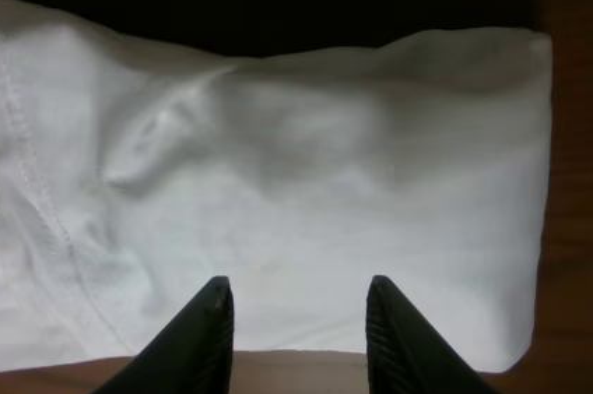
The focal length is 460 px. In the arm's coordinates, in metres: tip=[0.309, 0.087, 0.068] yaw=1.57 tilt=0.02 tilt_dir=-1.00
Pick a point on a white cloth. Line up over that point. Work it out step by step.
White cloth: pixel (162, 164)
Where the gripper would land: (303, 190)
Offset right in the image ≈ -0.043 m
Offset up in the image ≈ 0.007 m
Image right, in the arm's axes = (cos(yaw), sin(yaw)) = (cos(1.57), sin(1.57)) = (0.001, 1.000)
Image up, in the arm's axes = (-sin(yaw), cos(yaw)) = (-1.000, 0.001)
Move = offset right × image right + offset up × image up = -0.043 × (0.001, 1.000) + 0.007 × (-1.000, 0.001) = (-0.007, -0.043) m
New position = tip + move = (0.309, 0.087) + (-0.007, -0.043) = (0.302, 0.044) m
Length of the move = √((-0.007)² + (-0.043)²) = 0.044 m
Lined up already (within 0.02 m)? 0.044 ≥ 0.02, so no
